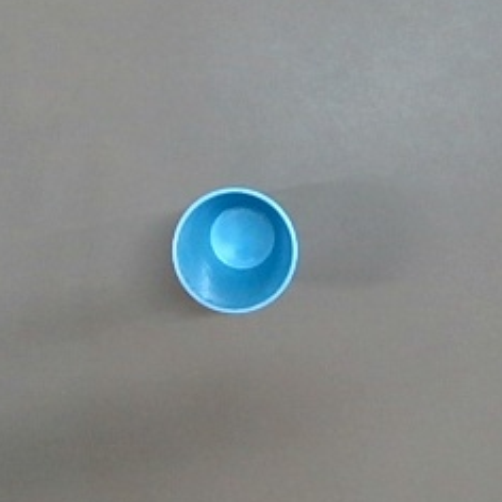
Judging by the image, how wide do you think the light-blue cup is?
9 cm
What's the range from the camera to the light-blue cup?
61 cm
